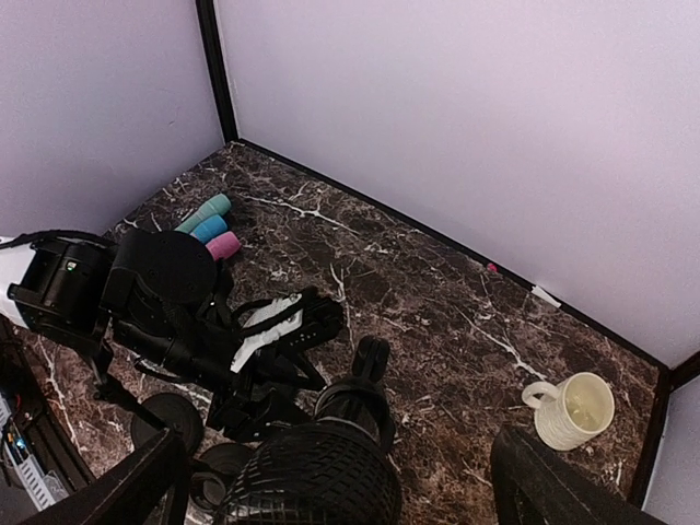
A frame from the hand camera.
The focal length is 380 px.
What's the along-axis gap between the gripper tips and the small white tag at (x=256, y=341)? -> About 16.3 cm along the axis.
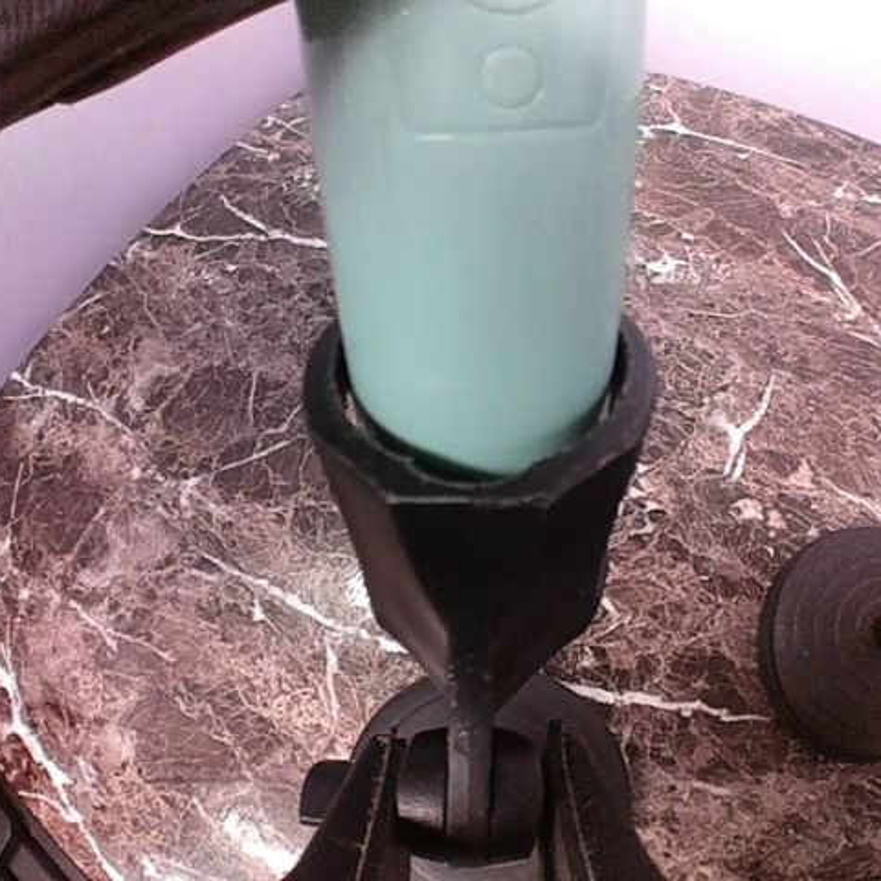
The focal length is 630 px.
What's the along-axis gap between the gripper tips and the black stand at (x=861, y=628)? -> About 10.9 cm along the axis.
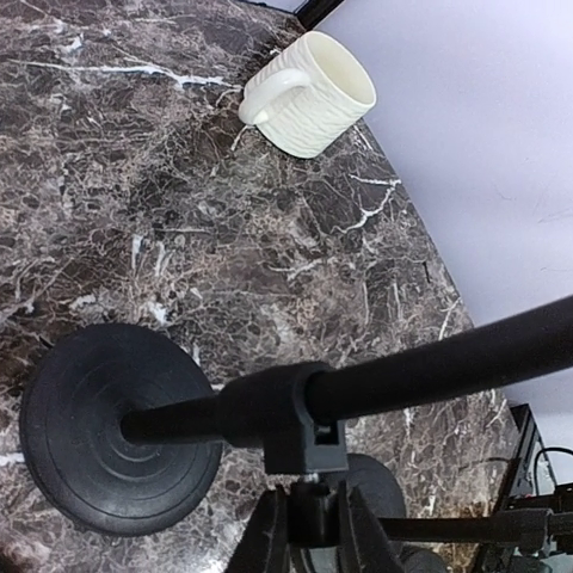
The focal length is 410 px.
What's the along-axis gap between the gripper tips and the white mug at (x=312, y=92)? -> About 28.6 cm along the axis.
